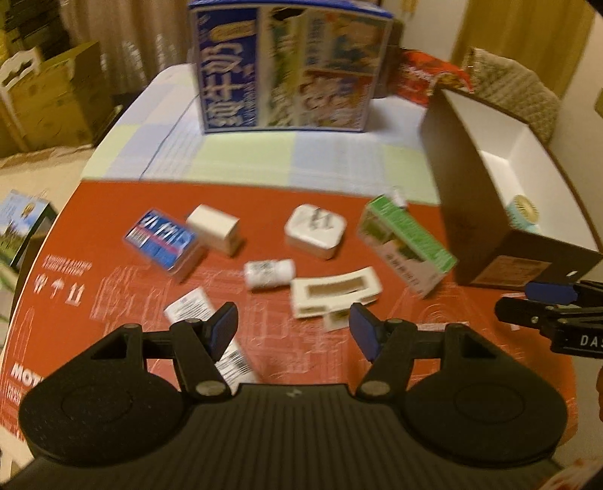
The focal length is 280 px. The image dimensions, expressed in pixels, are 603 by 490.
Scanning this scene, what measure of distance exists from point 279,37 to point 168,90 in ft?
1.126

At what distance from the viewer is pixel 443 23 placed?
0.544 metres

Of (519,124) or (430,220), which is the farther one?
(519,124)

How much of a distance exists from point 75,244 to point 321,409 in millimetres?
382

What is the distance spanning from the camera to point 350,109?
16.62 inches

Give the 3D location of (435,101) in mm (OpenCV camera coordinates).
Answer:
(251, -244, 408)

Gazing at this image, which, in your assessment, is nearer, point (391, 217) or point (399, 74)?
point (391, 217)

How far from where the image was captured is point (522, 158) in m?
0.431

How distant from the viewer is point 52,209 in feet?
1.730

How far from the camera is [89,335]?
0.231 metres

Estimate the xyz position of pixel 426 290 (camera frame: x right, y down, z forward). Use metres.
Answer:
(0.144, 0.056, 0.279)

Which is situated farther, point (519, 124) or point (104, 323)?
point (519, 124)

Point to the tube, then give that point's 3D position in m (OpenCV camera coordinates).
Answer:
[236,366], at (-0.051, 0.114, 0.231)

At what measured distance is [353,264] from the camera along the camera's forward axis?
0.314 meters

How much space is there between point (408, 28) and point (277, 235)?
3.268 ft

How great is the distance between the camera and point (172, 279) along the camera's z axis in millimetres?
276

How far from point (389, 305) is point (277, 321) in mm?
121

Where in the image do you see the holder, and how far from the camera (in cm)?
(335, 296), 26.9 cm

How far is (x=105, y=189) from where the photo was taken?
0.353 meters
